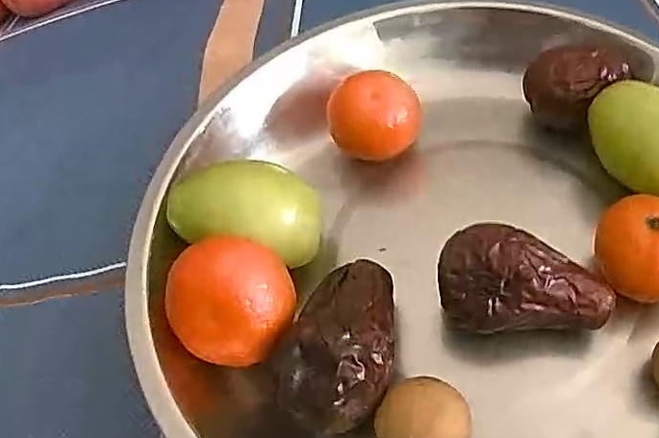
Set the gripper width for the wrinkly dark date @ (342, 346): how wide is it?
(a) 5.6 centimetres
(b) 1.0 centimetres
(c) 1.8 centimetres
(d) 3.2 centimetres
d

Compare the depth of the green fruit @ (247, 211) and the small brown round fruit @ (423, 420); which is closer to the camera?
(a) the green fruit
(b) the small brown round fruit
b

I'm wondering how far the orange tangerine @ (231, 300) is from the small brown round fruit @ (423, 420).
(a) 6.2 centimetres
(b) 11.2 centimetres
a

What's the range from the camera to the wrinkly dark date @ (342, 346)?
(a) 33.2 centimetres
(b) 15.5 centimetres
b

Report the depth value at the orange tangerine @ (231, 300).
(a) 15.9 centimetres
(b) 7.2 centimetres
a

